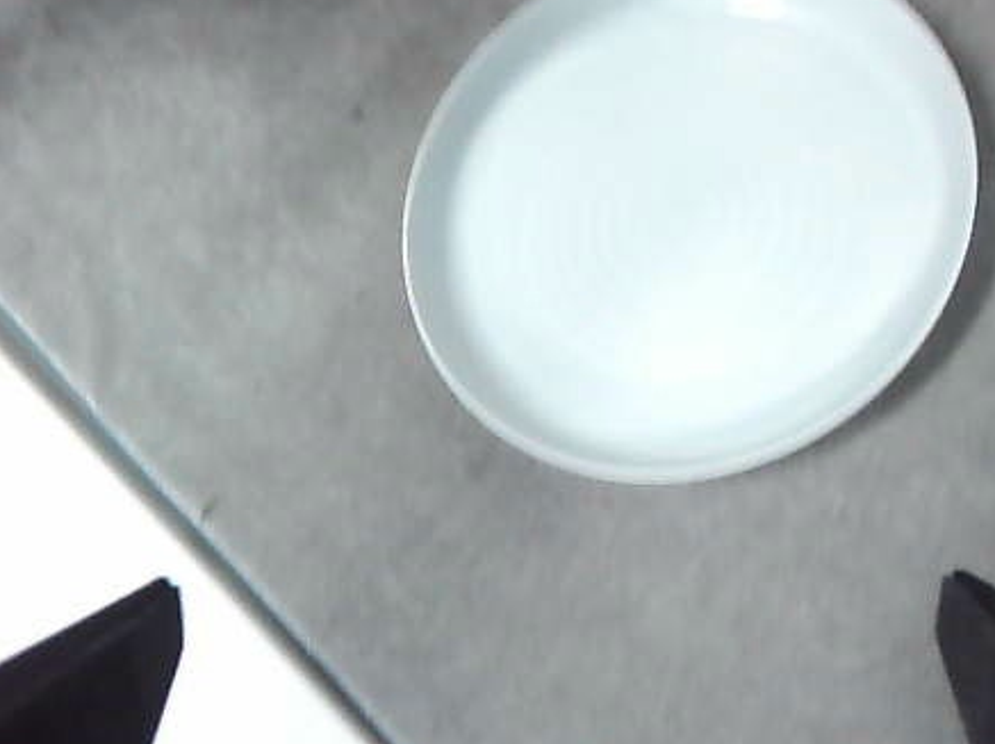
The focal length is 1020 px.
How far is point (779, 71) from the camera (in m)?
0.346
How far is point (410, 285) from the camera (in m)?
0.348
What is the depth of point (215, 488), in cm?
37.1
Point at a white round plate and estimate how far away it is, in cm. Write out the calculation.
Position in the image: (691, 203)
Opposite edges: (406, 209), (973, 209)
Span in the image = 973 - 406 = 567 px
Real span ~ 18.4 cm
Depth = focal length * real span / span in the image = 1020 * 18.4 / 567 = 33.1 cm
